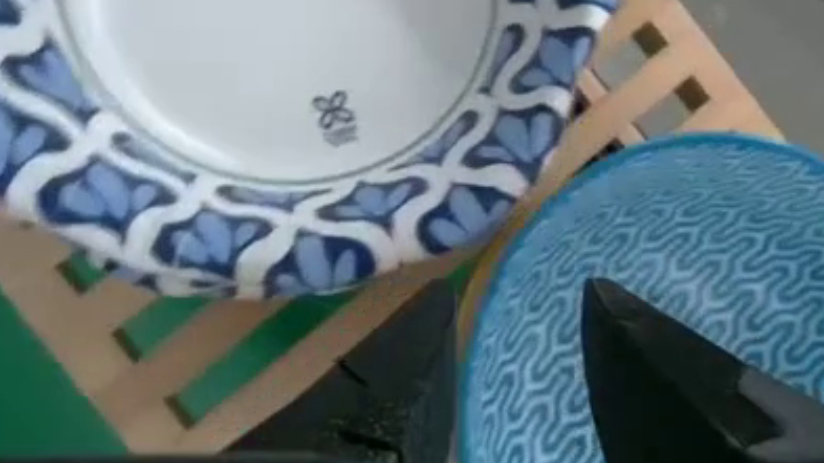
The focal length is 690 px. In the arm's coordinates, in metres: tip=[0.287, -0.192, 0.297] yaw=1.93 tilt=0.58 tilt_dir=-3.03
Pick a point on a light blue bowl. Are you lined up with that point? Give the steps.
Light blue bowl: pixel (718, 221)
Where the gripper would land: (494, 325)
Error right in the image ≈ 0.064 m
Error up in the image ≈ 0.028 m
Image right, in the arm's axes = (cos(yaw), sin(yaw)) = (cos(1.93), sin(1.93)) = (-0.352, 0.936)
Image up, in the arm's axes = (-sin(yaw), cos(yaw)) = (-0.936, -0.352)
Move = error right × image right + error up × image up = 0.064 × (-0.352, 0.936) + 0.028 × (-0.936, -0.352) = (-0.049, 0.050) m
Goal = tip + move = (0.287, -0.192) + (-0.049, 0.050) = (0.238, -0.142) m
Distance to move = √((-0.049)² + 0.050²) = 0.070 m
Lined up (within 0.02 m)? 0.070 ≥ 0.02, so no
